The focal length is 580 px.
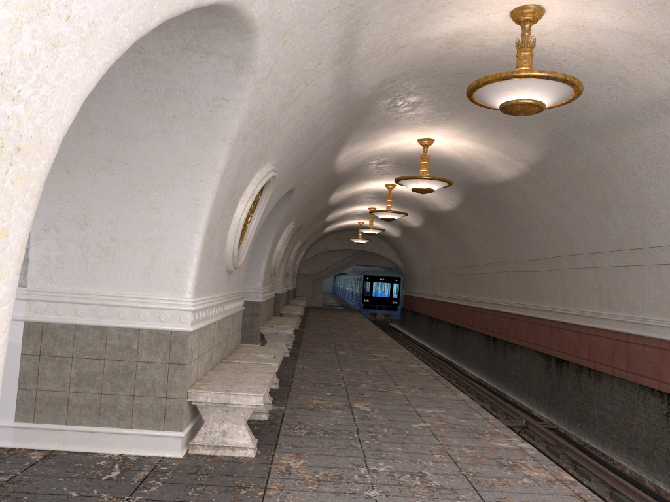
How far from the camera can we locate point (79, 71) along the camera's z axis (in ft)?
6.24

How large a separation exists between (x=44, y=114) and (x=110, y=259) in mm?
2956

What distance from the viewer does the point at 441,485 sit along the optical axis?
14.0 feet

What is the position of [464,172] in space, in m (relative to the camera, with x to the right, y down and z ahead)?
(2.63, -1.59, 11.79)

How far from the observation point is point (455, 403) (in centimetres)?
734

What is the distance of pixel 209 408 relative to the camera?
183 inches

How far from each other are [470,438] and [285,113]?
357cm

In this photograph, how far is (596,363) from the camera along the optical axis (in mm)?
9400

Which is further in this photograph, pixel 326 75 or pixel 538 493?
pixel 326 75

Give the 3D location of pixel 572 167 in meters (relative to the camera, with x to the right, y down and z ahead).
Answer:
(3.48, -1.23, 8.48)

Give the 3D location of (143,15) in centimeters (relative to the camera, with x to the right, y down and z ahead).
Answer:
(-71, -87, 215)

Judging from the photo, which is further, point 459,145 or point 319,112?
point 459,145

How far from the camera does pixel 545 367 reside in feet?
38.3

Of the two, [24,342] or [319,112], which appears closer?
[24,342]

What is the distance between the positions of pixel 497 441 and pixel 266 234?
597 centimetres

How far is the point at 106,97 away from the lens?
4.03 m

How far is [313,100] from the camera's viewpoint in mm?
5688

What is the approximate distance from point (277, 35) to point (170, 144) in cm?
121

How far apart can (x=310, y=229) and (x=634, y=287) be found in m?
11.5

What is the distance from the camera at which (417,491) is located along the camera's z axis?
4.10m

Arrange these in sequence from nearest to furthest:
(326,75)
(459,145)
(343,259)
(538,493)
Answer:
(538,493) → (326,75) → (459,145) → (343,259)

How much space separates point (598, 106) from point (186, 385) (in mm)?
5499

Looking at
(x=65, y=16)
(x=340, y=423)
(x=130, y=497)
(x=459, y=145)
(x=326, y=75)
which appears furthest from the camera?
(x=459, y=145)
